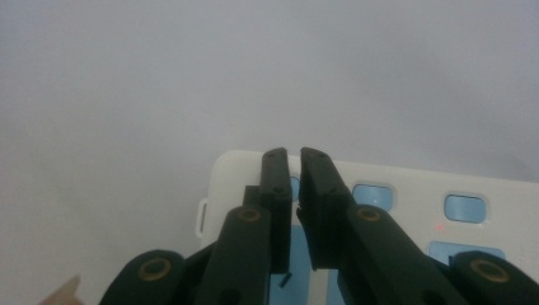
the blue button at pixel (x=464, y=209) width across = 1.1 cm.
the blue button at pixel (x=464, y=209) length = 1.8 cm.
